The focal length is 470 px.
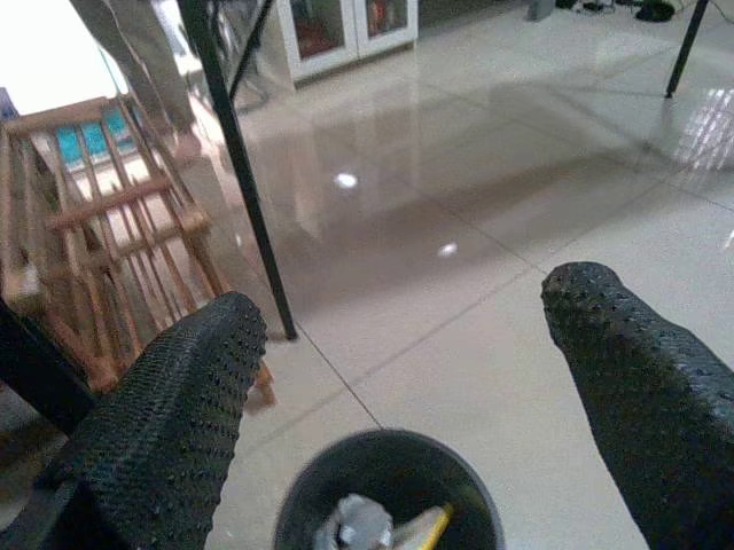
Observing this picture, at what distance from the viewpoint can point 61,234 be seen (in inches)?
23.25

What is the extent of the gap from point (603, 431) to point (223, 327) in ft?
0.226

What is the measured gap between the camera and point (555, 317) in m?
0.102

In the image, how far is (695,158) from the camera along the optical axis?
1.352 meters

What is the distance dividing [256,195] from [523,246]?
2.243 feet

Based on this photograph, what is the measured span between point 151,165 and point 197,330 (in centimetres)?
68.0

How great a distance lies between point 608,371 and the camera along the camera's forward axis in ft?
0.258

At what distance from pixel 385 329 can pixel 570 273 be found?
0.907 m

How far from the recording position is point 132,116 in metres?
0.868

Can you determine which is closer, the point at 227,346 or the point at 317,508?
the point at 227,346

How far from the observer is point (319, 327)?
3.334 ft

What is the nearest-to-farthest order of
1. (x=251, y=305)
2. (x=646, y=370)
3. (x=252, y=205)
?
(x=646, y=370) < (x=251, y=305) < (x=252, y=205)

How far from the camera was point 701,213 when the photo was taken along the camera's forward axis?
1184 mm

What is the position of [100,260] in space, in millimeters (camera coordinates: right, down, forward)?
(-318, -18, 555)

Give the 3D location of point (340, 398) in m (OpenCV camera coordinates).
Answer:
(-0.056, 0.234, 0.897)

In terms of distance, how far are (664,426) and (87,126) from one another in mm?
983

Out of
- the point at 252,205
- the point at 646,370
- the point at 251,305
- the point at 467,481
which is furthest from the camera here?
the point at 252,205

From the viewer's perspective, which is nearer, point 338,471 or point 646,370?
point 646,370

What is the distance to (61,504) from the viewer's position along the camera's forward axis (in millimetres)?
63

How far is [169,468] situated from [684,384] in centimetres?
7.1

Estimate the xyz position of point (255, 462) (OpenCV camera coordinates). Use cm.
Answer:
(-19.9, 32.6, 81.9)

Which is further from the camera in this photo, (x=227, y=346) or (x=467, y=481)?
(x=467, y=481)

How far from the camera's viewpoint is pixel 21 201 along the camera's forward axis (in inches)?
25.95
